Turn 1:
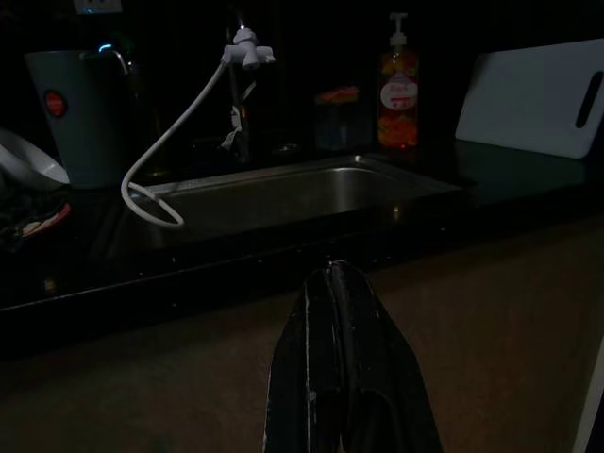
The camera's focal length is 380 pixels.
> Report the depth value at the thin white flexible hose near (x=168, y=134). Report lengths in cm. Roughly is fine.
I'd estimate 70 centimeters.
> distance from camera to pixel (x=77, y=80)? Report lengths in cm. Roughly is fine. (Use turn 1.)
It's 64 centimeters away.
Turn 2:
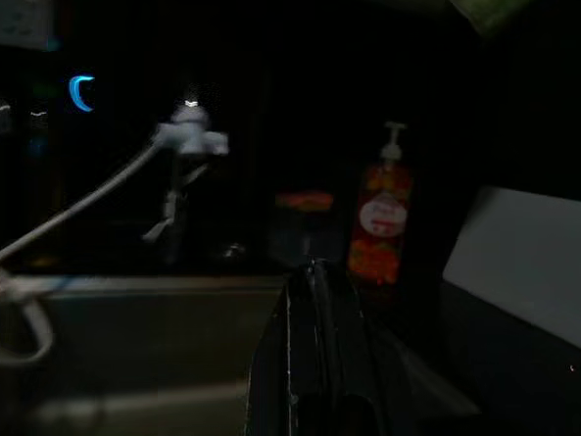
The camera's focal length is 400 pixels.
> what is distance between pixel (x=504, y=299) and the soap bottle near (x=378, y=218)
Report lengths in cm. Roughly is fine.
Looks like 24 centimeters.
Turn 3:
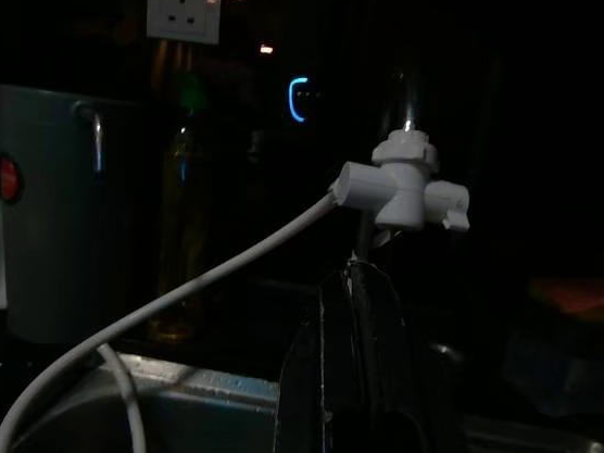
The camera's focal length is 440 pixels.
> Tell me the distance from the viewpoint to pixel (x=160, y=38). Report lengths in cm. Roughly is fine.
Roughly 47 centimeters.
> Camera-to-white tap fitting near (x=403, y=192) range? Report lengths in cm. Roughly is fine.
Roughly 25 centimeters from the viewpoint.
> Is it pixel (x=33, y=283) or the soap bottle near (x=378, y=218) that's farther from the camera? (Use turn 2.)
The soap bottle near (x=378, y=218) is farther.
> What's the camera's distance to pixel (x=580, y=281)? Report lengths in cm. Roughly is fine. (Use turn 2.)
It's about 55 centimeters away.
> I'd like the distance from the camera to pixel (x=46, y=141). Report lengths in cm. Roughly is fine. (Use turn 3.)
37 centimeters.
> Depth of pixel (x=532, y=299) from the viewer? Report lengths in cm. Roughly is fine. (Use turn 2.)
It's 59 centimeters away.
